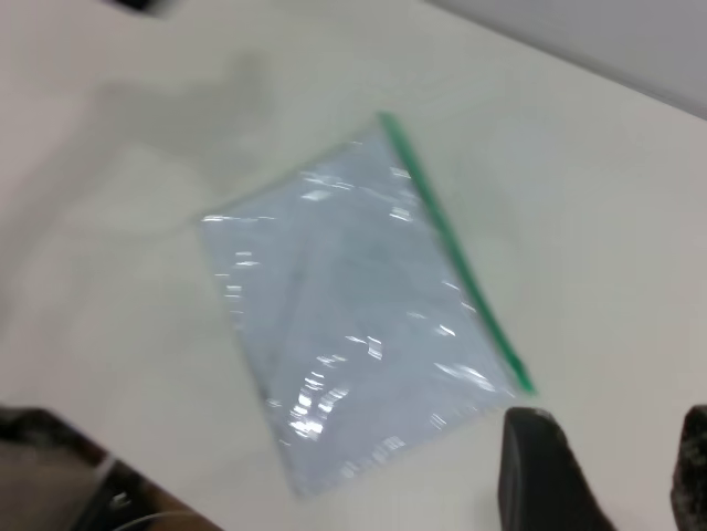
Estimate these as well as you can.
(1) depth from camera for point [672, 162]
Use centimetres.
Solution: Roughly 65.4 centimeters from the viewpoint.
(2) Determine whether point [148, 274] is positioned at a distance of less than 30 centimeters from the camera. (Y/N)
Solution: N
(3) Determine whether point [418, 396] is positioned at a distance of less than 30 centimeters from the camera. (Y/N)
Solution: N
(4) I need to know which is nearer the camera, point [526, 487] or point [394, 64].
Solution: Going with point [526, 487].
(5) How far is point [223, 217] from where the picture was taken, in centimetres?
Solution: Its depth is about 70.9 centimeters.
